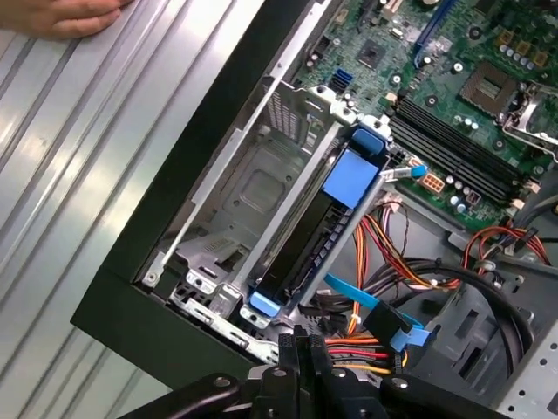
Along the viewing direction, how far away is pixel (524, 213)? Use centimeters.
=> 32.0 cm
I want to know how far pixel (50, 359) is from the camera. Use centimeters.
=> 35.8 cm
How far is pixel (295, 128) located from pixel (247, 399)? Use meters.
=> 0.217 m
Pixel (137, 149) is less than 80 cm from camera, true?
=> Yes
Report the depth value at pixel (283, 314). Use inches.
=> 7.9 in
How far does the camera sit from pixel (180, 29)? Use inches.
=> 13.6 in
